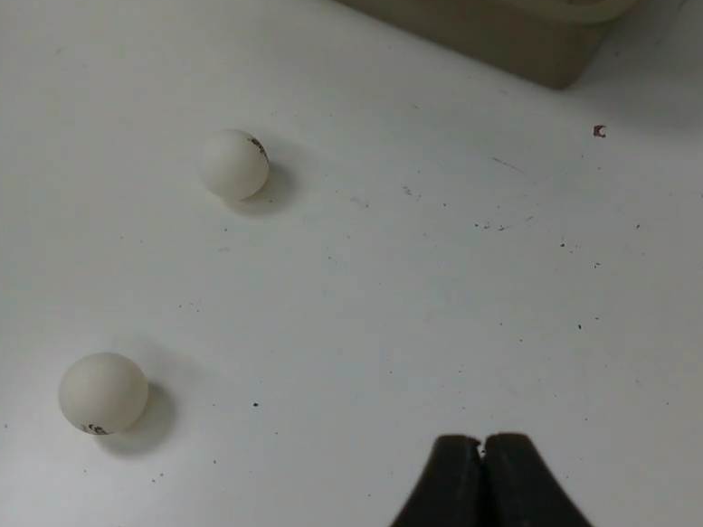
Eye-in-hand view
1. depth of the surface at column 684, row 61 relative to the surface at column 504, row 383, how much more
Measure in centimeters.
Close to 9.7cm.
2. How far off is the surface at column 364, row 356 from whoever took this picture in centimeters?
Depth: 44.8cm.
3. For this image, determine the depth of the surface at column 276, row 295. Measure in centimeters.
The depth is 47.3cm.
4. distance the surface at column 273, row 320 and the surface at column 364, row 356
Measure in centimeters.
5.6cm
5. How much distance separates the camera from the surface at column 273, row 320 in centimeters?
Close to 46.5cm.
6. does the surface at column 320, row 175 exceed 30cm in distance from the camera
Yes.
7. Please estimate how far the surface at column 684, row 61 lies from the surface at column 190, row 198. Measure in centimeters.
33.1cm
